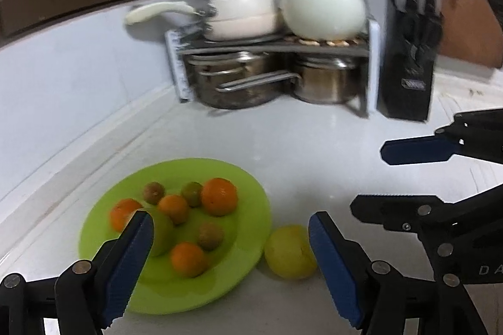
Should a rope on the green plate at x=161, y=291 be pulled leftwards to centre it in the frame? No
Which direction, as seen by the camera, would carry the knife block at x=405, y=84 toward the small orange at x=218, y=196 rather than away from it: right or left? Left
Which object has less sideways clearance from the picture's left border, the small orange at x=218, y=196 or the knife block at x=405, y=84? The small orange
If the picture were flipped upside down, would the knife block at x=405, y=84 be above the small orange at x=218, y=196? No
If you guide a person sharing the camera's view toward the green plate at x=161, y=291 by clock directions, with 12 straight ahead, is it closer to 3 o'clock or 9 o'clock? 9 o'clock
